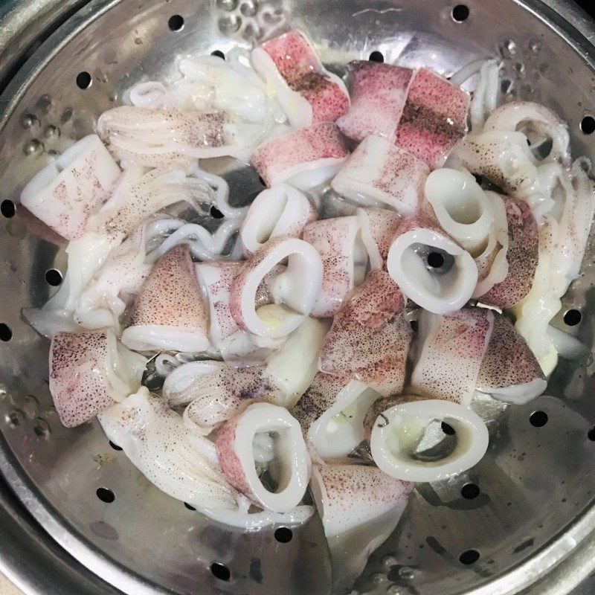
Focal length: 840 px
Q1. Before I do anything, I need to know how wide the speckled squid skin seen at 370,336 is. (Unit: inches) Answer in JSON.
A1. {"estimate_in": 1.7}

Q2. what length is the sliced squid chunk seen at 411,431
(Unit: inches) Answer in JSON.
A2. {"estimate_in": 1.7}

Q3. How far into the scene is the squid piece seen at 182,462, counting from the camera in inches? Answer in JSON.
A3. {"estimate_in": 12.5}

